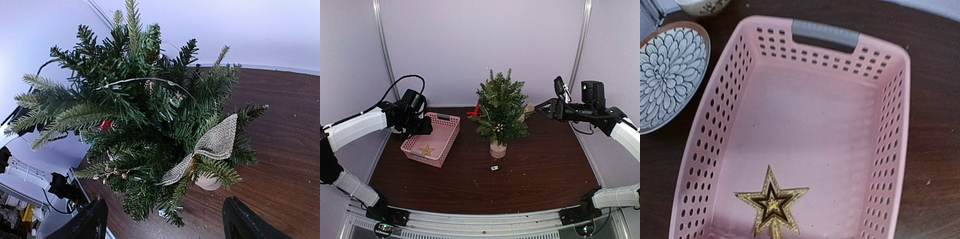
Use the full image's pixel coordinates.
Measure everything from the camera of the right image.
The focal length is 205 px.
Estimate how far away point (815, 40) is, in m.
0.223
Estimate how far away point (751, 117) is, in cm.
26.1
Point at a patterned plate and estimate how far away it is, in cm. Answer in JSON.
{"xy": [661, 74], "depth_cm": 25.1}
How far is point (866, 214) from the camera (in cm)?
23.4
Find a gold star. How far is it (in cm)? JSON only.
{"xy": [772, 203], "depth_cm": 24.3}
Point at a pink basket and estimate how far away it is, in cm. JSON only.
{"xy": [892, 138], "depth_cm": 21.3}
